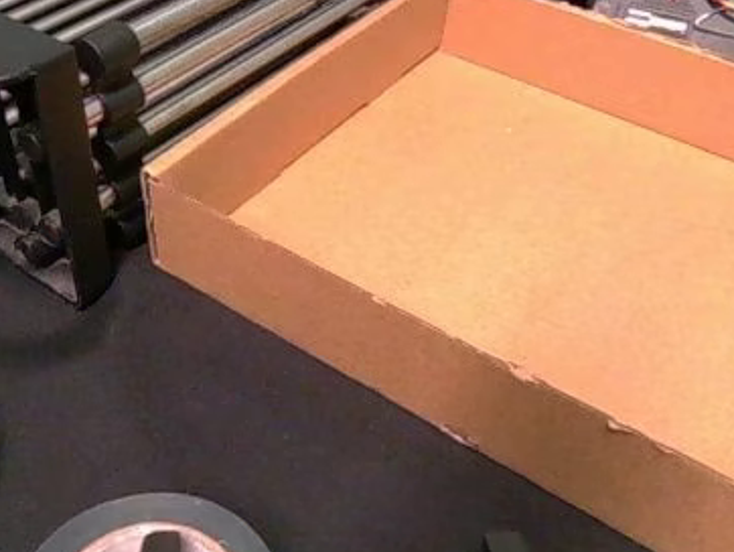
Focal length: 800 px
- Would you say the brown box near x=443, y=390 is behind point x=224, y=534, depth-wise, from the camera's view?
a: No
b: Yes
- b
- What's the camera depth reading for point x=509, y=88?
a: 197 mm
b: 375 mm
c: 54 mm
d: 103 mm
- b
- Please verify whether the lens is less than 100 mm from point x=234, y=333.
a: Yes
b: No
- b
